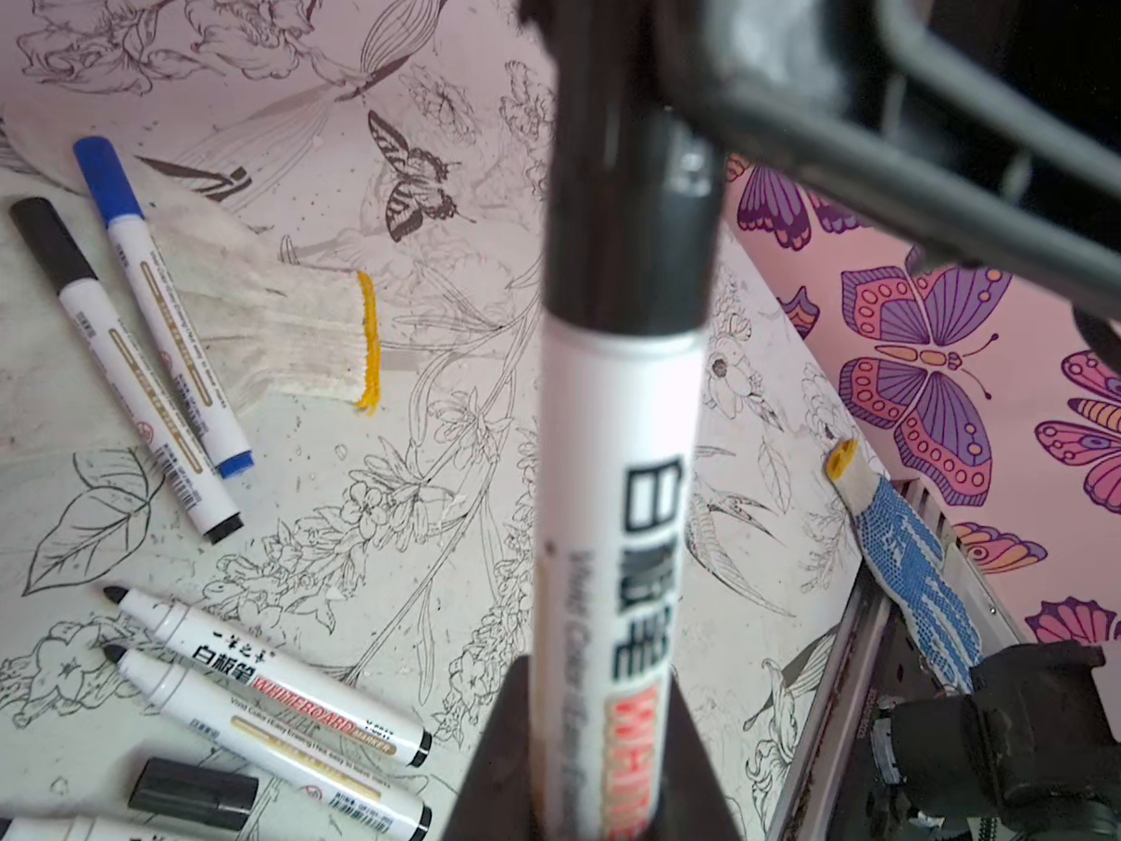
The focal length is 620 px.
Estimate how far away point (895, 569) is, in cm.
54.2
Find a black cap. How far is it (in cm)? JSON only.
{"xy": [180, 790], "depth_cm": 19.5}
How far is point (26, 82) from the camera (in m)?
0.268
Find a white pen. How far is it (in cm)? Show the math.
Location: (161, 308)
Opposite edges: (85, 138), (237, 473)
Size in pixels = √((237 − 85)² + (473 − 138)²) = 368 px
Physical size ≈ 14.0 cm
Distance = focal length × physical size ÷ size in pixels = 620 × 14.0 ÷ 368 = 23.6 cm
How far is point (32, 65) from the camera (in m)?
0.273
